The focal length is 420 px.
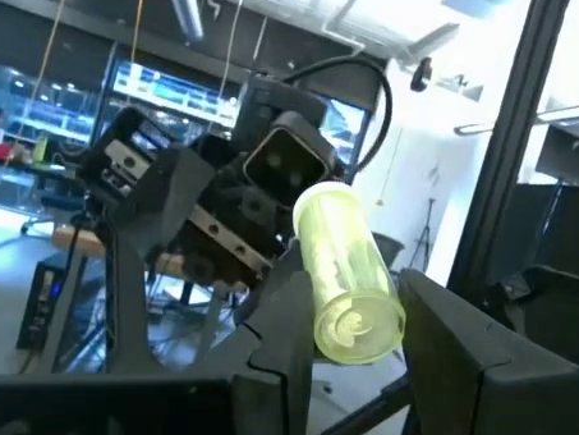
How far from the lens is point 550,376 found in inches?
1.71

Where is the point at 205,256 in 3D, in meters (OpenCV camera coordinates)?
(-0.053, 0.025, 0.268)

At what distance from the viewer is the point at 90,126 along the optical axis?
4.166 meters

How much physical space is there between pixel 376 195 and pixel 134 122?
447.6 centimetres

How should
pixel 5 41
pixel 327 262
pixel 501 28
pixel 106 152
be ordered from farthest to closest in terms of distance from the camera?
pixel 5 41 → pixel 501 28 → pixel 106 152 → pixel 327 262

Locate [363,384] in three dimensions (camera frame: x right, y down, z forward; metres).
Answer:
(0.504, 1.128, 2.766)

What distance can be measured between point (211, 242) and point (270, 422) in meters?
0.215

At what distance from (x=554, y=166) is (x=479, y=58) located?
160.4 centimetres

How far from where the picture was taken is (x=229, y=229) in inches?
10.10

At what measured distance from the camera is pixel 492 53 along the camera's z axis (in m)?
3.767

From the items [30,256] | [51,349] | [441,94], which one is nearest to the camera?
[51,349]

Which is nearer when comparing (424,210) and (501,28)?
(501,28)

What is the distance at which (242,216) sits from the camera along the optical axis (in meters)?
0.261

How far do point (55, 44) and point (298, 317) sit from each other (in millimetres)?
4896

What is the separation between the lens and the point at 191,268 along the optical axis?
0.275 m

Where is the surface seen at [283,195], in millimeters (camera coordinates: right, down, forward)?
(-4, -15, 275)

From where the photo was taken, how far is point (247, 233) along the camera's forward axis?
0.860ft

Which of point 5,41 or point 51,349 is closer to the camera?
point 51,349

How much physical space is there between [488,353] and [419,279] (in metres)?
0.036

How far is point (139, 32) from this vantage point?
428.9 centimetres

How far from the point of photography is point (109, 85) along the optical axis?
424.0 centimetres

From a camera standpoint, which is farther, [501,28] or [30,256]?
[30,256]

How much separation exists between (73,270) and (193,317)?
1.241 m
